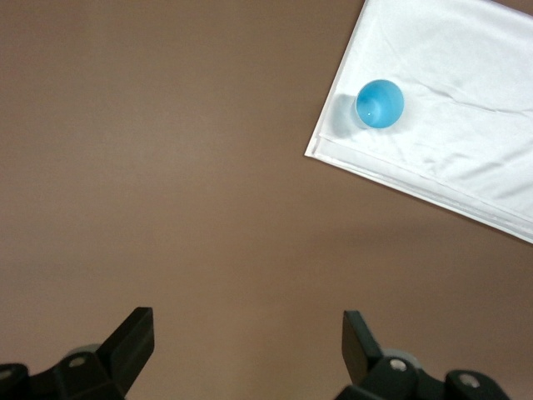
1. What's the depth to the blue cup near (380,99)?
50.3 centimeters
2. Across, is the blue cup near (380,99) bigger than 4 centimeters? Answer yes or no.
yes
